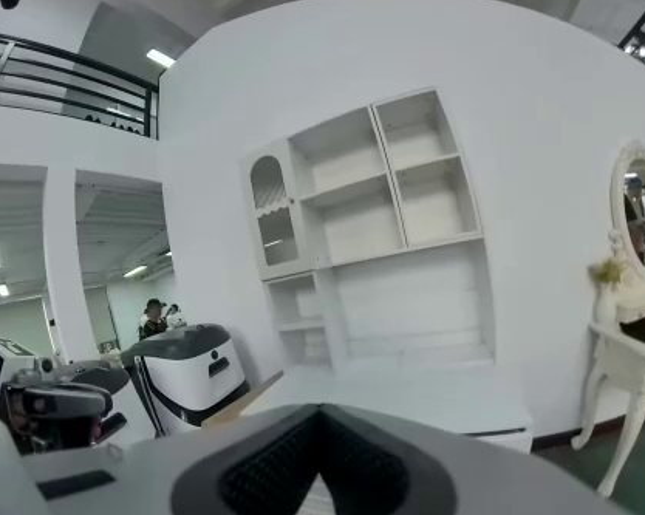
Q: farther from camera: the surface at (246, 294) than the surface at (314, 371)? Answer yes or no.
A: Yes
Q: Please report the distance between the lens and the surface at (218, 220). Answer in m.
A: Approximately 1.54 m
Q: Which of these is closer to the viewer: the surface at (337, 373) or the surface at (246, 388)?
A: The surface at (337, 373)
Q: How much farther into the scene does the surface at (152, 149) lie than the surface at (262, 359)? Answer in m.
A: Approximately 0.41 m
Q: Measure how far the surface at (314, 371) and the surface at (218, 220) are from each other. Answer in m.
A: Approximately 1.17 m
Q: What is the true 3D distance from the surface at (246, 388) to the surface at (337, 373)? Answer in m.
A: Approximately 0.70 m
